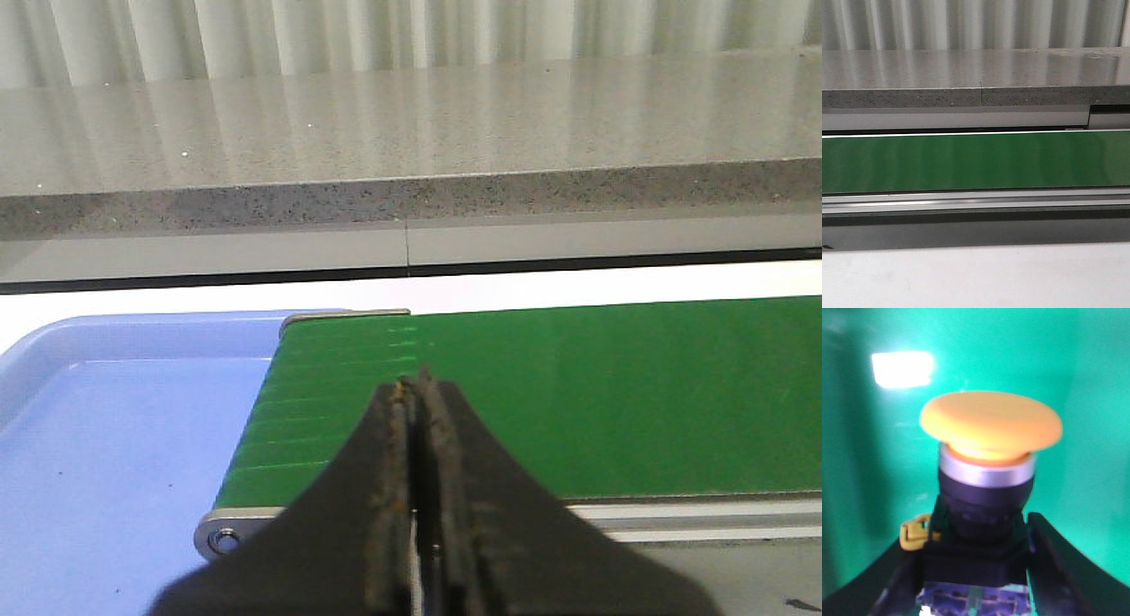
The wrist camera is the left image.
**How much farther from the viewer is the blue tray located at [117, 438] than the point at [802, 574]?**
About 0.128 m.

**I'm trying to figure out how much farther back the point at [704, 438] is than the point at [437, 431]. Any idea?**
About 0.172 m.

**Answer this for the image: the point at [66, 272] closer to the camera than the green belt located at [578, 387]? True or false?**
False.

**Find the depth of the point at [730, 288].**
About 0.503 m.

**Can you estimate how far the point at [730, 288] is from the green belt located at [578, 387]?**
About 0.265 m.

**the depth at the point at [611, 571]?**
About 0.062 m.

